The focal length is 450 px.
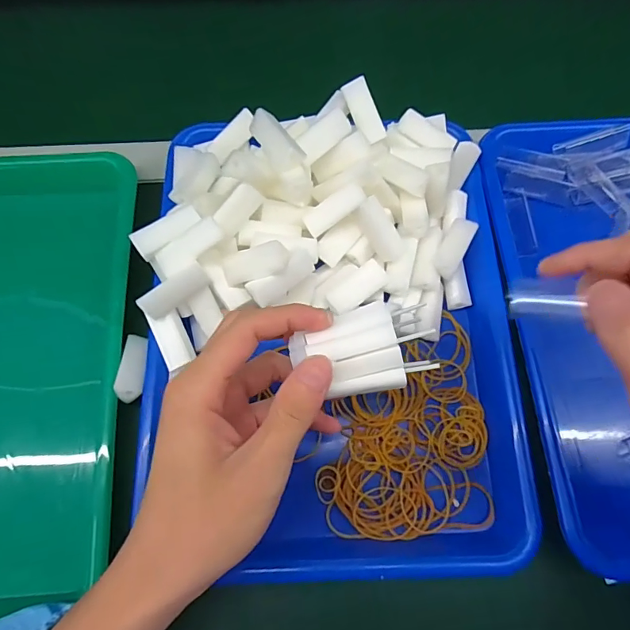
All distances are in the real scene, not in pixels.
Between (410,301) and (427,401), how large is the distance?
7.2cm

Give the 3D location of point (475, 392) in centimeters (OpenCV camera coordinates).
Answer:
(11.4, 5.5, 31.7)

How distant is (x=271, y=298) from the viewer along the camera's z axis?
0.949 feet

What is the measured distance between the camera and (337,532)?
28.5 cm

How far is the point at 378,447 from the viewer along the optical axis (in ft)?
0.973

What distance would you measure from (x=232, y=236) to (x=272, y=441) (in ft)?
0.508

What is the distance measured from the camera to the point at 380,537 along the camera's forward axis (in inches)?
11.11

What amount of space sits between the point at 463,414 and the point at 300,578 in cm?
14.9

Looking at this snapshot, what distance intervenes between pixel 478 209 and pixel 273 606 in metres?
0.315

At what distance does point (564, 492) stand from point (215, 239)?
0.888ft

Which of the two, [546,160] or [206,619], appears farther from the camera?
[546,160]

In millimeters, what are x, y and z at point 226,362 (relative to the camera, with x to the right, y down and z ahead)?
(-41, 22, 208)

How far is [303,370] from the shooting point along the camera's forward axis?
210mm

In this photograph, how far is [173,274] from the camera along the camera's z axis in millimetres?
284

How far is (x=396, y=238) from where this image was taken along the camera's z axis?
0.319m

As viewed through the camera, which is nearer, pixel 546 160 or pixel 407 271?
pixel 407 271

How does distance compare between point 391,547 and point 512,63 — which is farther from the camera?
point 512,63

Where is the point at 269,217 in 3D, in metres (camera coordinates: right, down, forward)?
(-0.032, -0.069, 0.316)

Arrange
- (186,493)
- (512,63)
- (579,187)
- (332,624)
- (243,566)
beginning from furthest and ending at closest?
(512,63), (579,187), (332,624), (243,566), (186,493)

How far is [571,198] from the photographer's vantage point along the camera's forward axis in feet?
1.212

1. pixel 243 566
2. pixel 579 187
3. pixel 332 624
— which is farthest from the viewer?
pixel 579 187

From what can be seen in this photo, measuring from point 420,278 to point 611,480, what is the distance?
0.618 feet

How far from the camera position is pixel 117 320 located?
30.9cm
